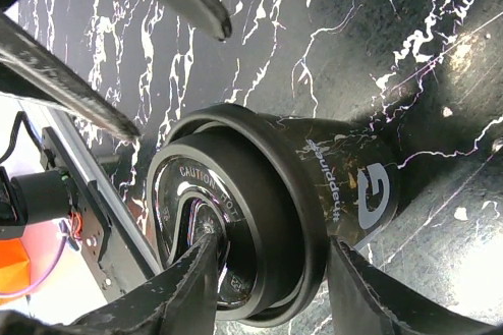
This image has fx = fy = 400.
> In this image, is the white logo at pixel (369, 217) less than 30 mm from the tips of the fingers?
nope
